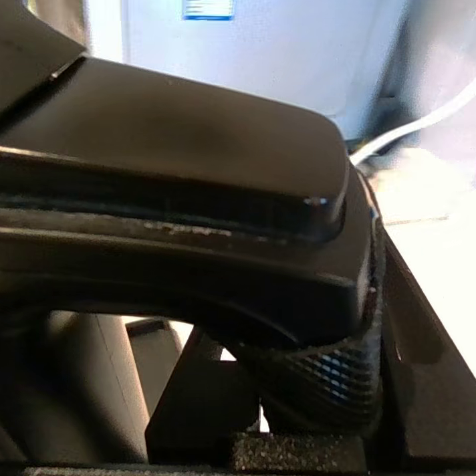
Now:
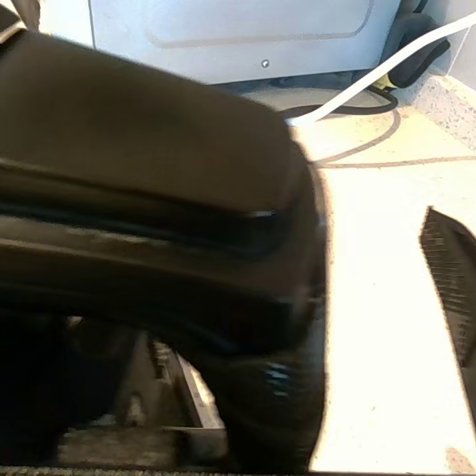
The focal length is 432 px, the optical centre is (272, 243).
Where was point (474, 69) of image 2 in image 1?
[439, 139]
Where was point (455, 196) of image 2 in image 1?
[417, 253]
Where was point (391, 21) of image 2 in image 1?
[373, 103]
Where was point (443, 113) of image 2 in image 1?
[413, 180]
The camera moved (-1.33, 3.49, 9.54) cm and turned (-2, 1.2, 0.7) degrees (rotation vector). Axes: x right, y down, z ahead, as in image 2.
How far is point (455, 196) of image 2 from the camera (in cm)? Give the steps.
Same point in image 1: (417, 253)
Lens distortion: small
Without the rotation = (417, 253) rotated by (2, -1.2, -0.7) degrees = (407, 236)
Shift in x = 407 − 455 = -48 px
Pixels from centre = 407 − 272 = 135 px
Depth = (focal length × move right − pixels from centre × move ahead) / shift = (432 × (-1.33) − 135 × 9.54) / (-48) = (-574.56 − 1287.9) / (-48) = -1862.46 / (-48) = 38.8 cm
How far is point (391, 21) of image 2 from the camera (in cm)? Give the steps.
Same point in image 1: (373, 103)
Lens distortion: small
Without the rotation = (373, 103) rotated by (2, -1.2, -0.7) degrees = (363, 86)
Shift in y = 86 − 21 = 65 px
Pixels from centre = 86 − 243 = -157 px
Depth = (focal length × move down − pixels from centre × move ahead) / shift = (432 × 3.49 − (-157) × 9.54) / 65 = (1507.68 − (-1497.78)) / 65 = 3005.46 / 65 = 46.2 cm
